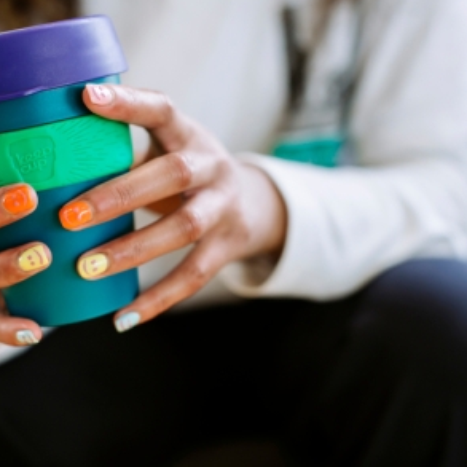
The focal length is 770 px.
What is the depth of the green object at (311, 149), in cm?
79.8
